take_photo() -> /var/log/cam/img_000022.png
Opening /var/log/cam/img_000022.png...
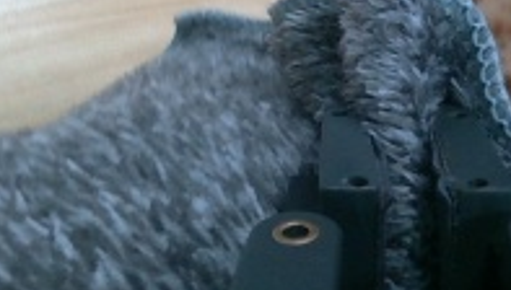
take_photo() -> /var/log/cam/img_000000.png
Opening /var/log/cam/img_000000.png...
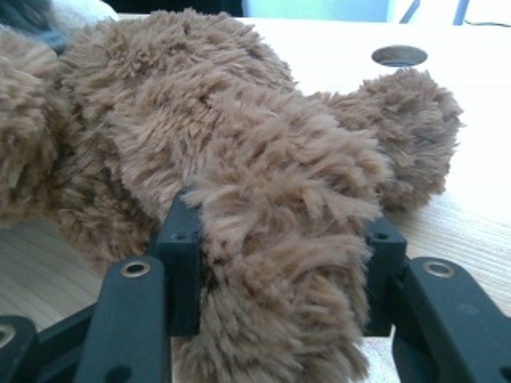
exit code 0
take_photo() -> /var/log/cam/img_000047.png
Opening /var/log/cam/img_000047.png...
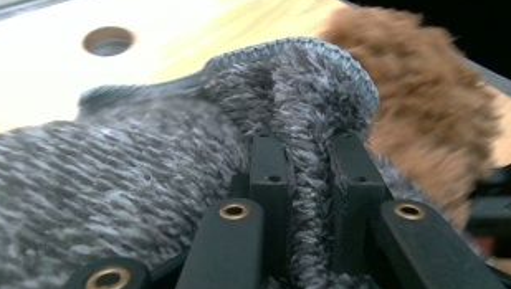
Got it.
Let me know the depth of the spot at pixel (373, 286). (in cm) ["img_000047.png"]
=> 7.8
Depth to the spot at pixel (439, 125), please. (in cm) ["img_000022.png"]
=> 10.0
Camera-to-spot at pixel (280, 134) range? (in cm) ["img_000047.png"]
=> 10.5
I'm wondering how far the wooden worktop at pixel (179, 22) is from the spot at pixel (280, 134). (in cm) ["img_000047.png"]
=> 32.3
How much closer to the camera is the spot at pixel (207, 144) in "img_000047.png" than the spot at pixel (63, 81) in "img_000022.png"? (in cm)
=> 12.0
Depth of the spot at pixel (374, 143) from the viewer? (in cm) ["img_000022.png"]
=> 9.9
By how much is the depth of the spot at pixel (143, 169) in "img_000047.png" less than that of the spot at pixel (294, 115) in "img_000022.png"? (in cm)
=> 3.1
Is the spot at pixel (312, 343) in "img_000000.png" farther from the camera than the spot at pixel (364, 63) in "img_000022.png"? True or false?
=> false
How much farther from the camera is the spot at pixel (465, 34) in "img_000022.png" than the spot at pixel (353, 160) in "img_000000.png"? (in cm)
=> 3.0
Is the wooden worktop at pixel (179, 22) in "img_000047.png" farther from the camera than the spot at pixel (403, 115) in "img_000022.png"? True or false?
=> true
